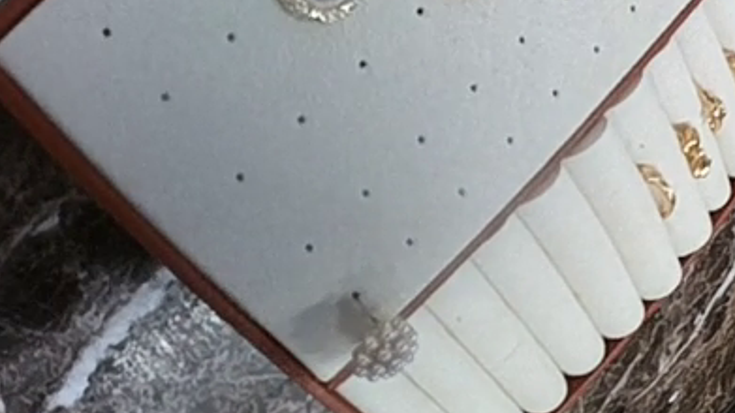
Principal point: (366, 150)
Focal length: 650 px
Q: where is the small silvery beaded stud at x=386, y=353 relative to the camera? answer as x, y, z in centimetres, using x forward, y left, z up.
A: (11.4, -0.4, -3.7)
